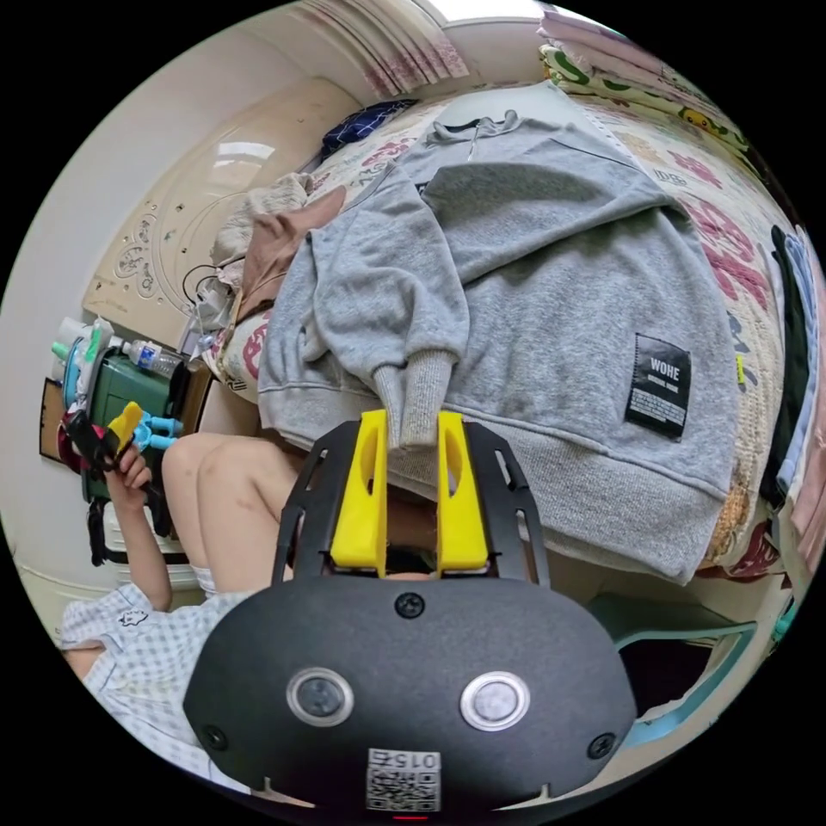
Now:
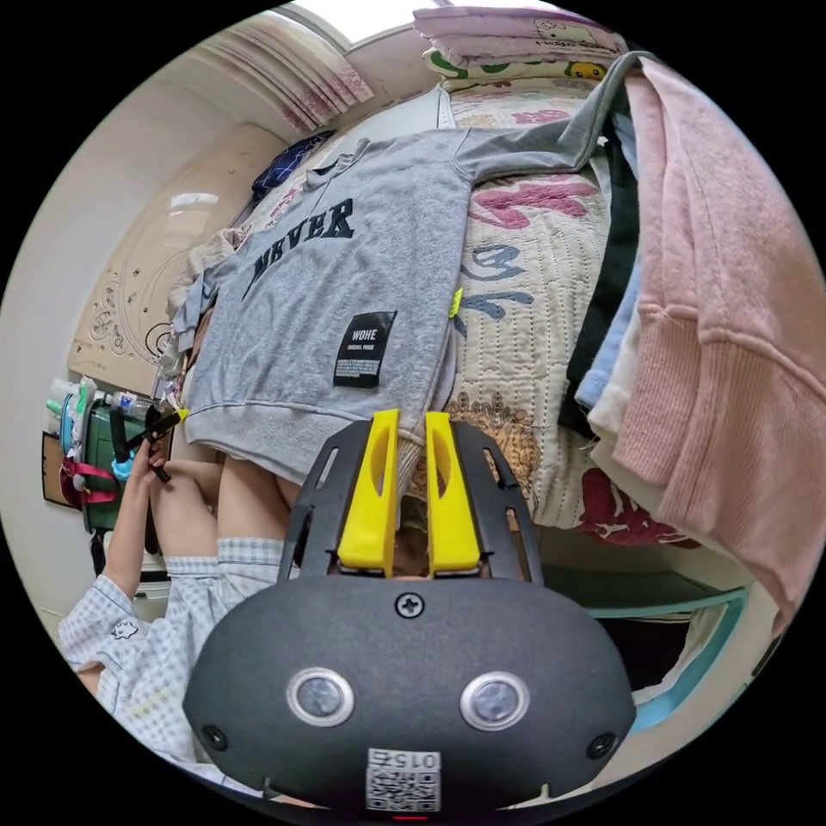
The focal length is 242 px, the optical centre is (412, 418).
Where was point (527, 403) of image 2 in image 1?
[748, 471]
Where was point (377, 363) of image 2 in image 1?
[686, 410]
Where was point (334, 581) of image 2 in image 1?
on the gripper
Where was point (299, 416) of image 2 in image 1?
[581, 454]
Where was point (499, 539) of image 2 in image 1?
on the gripper
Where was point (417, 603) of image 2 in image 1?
on the gripper
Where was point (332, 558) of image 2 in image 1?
on the gripper
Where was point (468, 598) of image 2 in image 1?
on the gripper
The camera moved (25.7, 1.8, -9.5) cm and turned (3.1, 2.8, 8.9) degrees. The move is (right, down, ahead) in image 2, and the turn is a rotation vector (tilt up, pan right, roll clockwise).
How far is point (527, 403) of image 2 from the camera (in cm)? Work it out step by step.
Same point in image 1: (748, 471)
Lens distortion: too large to triangulate
Estimated depth: about 19.2 cm
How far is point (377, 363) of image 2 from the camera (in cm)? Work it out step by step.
Same point in image 1: (686, 410)
Lens distortion: too large to triangulate
Estimated depth: about 23.1 cm
